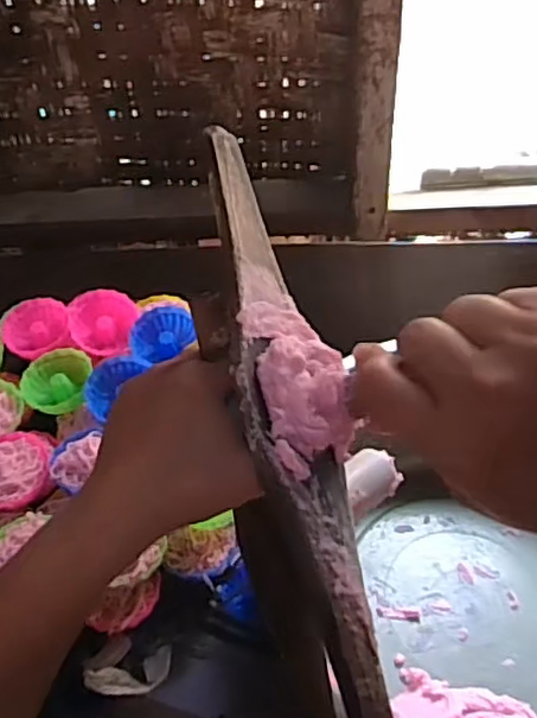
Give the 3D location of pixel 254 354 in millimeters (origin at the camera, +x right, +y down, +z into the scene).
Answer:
(-6, -2, 314)

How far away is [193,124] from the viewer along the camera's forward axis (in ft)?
3.01

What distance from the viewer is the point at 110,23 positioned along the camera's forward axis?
81.3cm

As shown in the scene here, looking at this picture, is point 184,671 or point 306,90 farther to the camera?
point 306,90

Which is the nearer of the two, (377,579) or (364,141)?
(377,579)

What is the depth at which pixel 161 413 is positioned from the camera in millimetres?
315

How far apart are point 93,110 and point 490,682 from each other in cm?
78.2

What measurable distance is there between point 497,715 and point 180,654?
0.28 metres

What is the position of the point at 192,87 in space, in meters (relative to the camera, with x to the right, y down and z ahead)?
(-0.094, -0.337, 0.876)

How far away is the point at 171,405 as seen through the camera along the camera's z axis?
1.042 ft

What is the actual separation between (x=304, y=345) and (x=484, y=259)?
0.64 m

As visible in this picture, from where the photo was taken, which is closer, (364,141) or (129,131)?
(364,141)

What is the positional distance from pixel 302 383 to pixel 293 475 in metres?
0.04

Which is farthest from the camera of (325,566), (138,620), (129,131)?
(129,131)

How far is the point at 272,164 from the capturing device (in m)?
0.94

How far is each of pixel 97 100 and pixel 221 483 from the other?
2.375 feet

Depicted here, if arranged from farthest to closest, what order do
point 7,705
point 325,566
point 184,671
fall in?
1. point 184,671
2. point 7,705
3. point 325,566

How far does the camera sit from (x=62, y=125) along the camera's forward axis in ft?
2.98

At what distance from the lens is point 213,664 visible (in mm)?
668

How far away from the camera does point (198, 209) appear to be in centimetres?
99.7

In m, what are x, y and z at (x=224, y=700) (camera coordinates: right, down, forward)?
(-0.040, 0.309, 0.647)

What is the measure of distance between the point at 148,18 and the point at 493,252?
1.627 ft

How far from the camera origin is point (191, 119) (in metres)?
0.91
